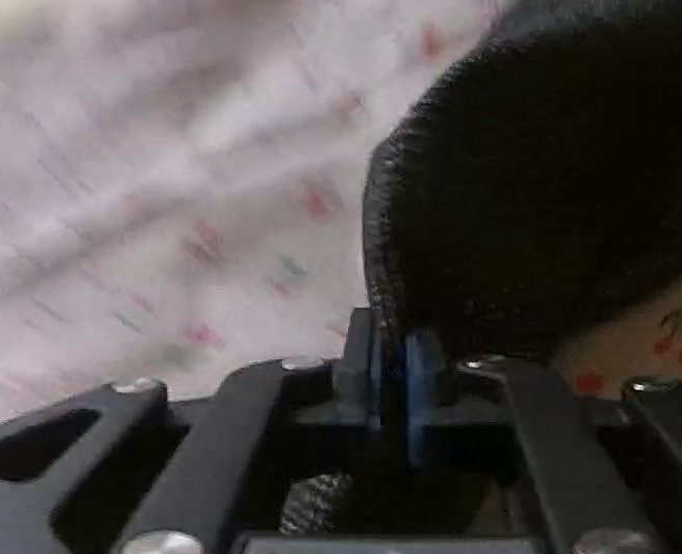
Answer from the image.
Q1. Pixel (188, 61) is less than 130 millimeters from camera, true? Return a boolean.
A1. False

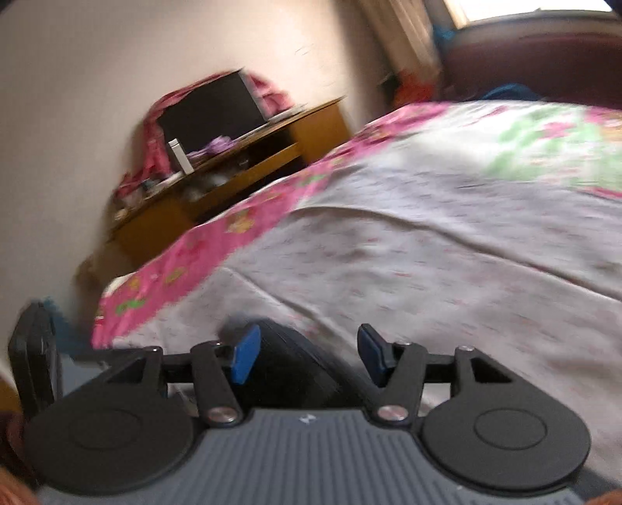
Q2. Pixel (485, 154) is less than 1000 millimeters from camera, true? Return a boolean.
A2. True

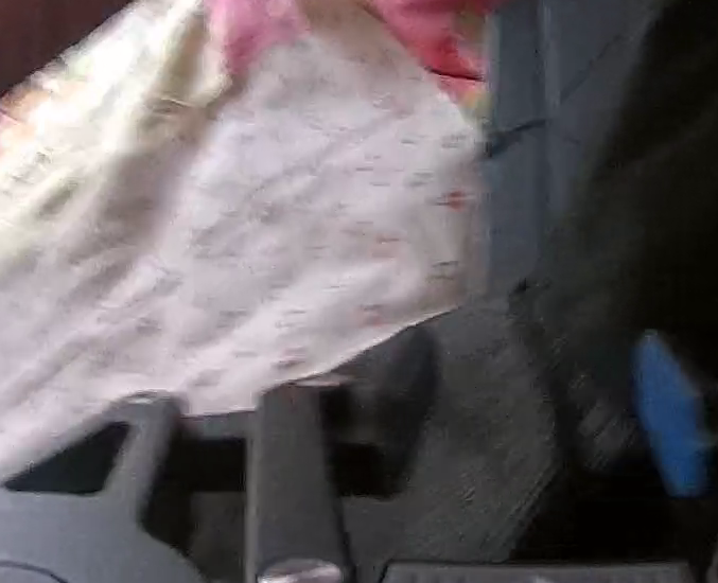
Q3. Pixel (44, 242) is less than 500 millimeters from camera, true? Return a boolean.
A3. False

